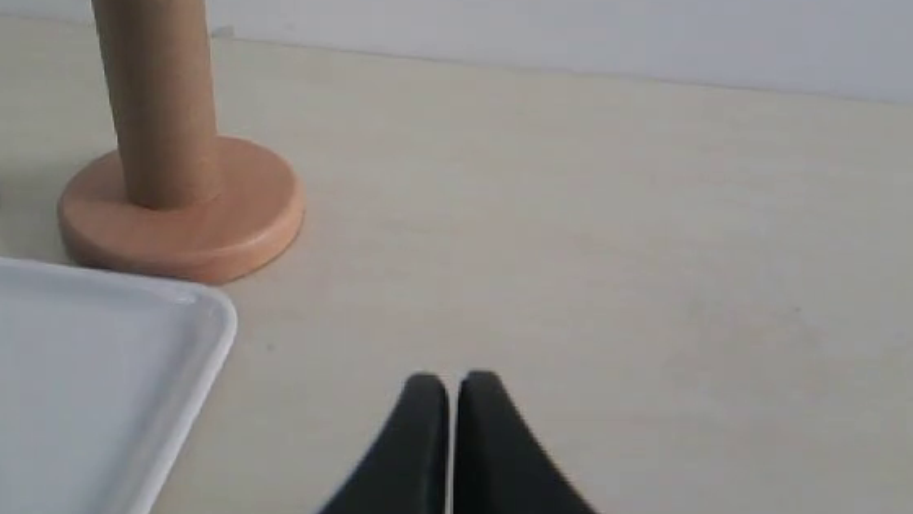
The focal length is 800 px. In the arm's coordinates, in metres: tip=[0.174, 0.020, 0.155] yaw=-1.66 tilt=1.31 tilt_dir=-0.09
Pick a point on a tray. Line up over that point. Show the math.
Tray: at (77, 371)
Going straight down, the gripper lands: below the image
Gap right in the image ≈ -0.160 m
Gap up in the image ≈ 0.173 m
Image right, in the arm's axes = (cos(yaw), sin(yaw)) = (cos(-1.66), sin(-1.66)) = (-0.089, -0.996)
Image up, in the arm's axes = (-sin(yaw), cos(yaw)) = (0.996, -0.089)
Move = gap right × image right + gap up × image up = -0.160 × (-0.089, -0.996) + 0.173 × (0.996, -0.089) = (0.187, 0.144) m
Target = tip + move = (0.174, 0.020) + (0.187, 0.144) = (0.361, 0.164) m
Distance to move = √(0.187² + 0.144²) = 0.236 m
Lined up before moving (within 0.02 m)? 0.236 ≥ 0.02, so no
